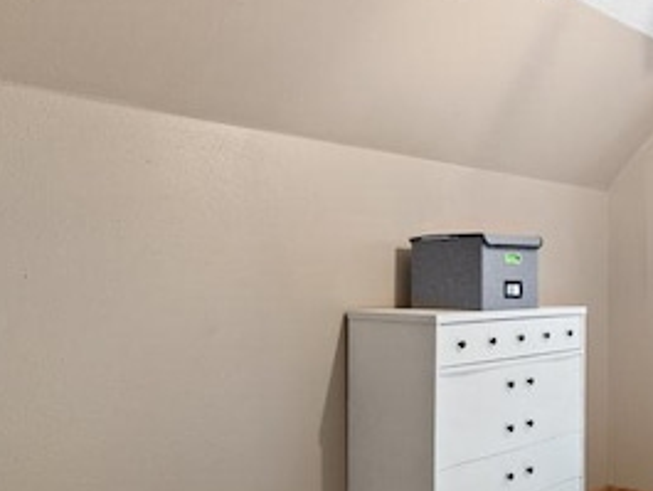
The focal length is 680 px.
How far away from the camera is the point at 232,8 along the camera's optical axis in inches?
80.3

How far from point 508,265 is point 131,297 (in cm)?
121

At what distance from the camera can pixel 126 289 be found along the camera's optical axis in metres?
2.12

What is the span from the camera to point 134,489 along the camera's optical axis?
2.11 m

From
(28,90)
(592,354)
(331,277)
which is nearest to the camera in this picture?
(28,90)

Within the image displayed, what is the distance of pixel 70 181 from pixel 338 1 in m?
0.90

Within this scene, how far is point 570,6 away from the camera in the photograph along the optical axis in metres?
2.42

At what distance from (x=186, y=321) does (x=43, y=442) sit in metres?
0.47

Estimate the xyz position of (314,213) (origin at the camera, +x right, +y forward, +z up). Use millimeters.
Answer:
(-18, 2459, 109)

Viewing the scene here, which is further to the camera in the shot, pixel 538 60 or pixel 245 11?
pixel 538 60

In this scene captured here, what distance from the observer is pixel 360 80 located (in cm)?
234

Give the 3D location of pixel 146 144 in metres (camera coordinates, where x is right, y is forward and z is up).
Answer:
(-0.48, 2.16, 0.29)

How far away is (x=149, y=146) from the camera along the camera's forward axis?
7.11 ft

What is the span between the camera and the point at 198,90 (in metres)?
2.17

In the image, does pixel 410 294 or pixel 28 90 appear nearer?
pixel 28 90

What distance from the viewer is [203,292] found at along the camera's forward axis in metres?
2.23

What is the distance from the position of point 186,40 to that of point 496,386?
1.41 metres

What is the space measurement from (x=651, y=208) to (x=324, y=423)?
1984 mm

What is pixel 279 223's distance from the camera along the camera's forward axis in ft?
7.81

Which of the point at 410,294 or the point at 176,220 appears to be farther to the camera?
the point at 410,294

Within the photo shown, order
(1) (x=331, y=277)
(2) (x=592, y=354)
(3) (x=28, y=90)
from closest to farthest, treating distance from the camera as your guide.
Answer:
1. (3) (x=28, y=90)
2. (1) (x=331, y=277)
3. (2) (x=592, y=354)

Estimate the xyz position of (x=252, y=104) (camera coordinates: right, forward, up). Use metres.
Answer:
(-0.20, 2.27, 0.44)

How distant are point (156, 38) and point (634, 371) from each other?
8.58 ft
